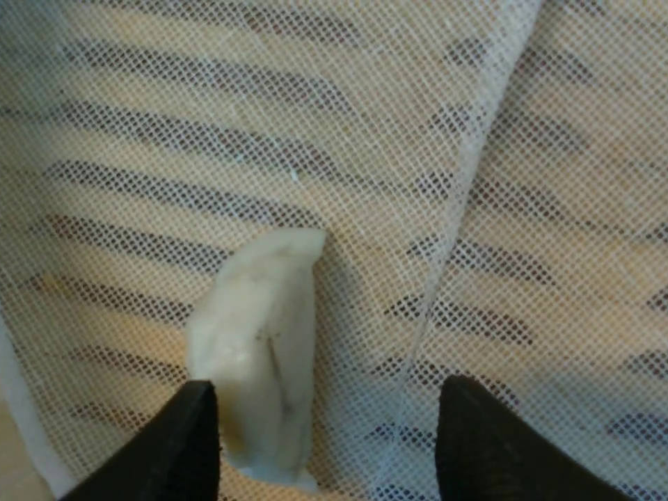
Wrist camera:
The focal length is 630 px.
Input: Say the depth of the spot at (x=623, y=229).
Output: 12.6 cm
Input: Is the spot at (x=507, y=476) further away from the camera than the spot at (x=258, y=114)?
Output: no
Input: Where in the image do you see the whitish dumpling, and how far from the camera (in centimeters)? Write "N/A" for anything that's not in the picture.
Output: (x=259, y=335), 11.8 cm
